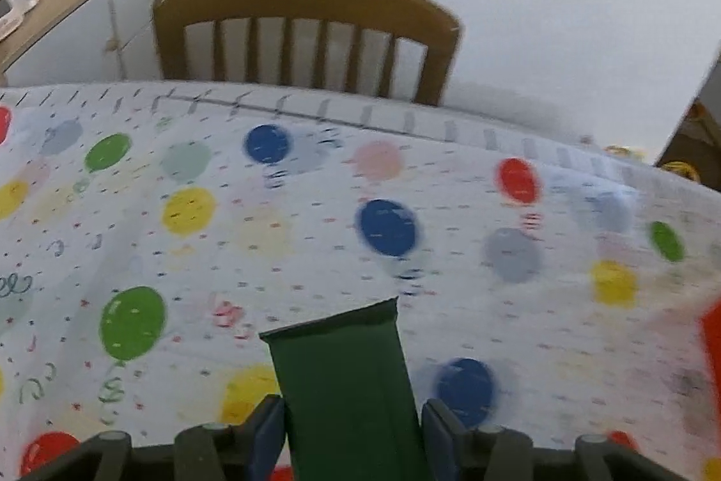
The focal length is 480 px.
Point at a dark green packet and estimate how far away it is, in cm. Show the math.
Position in the image: (361, 474)
Opposite edges: (290, 450), (416, 416)
Apparent size = sqrt((416 - 290)**2 + (450 - 416)**2) = 131 px
Actual size ~ 4.2 cm
Depth = focal length * actual size / apparent size = 480 * 4.2 / 131 = 15.4 cm
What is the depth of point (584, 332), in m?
0.301
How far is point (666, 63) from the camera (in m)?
0.880
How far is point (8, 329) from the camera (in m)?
0.251
